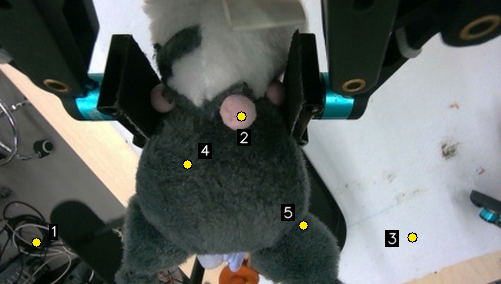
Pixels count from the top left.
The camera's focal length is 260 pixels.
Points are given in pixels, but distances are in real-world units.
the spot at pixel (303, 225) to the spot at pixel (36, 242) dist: 162cm
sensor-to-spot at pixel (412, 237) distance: 36cm
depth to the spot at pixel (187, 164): 7cm
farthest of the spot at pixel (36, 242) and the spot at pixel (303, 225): the spot at pixel (36, 242)
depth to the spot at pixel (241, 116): 7cm
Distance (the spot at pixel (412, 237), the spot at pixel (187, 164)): 40cm
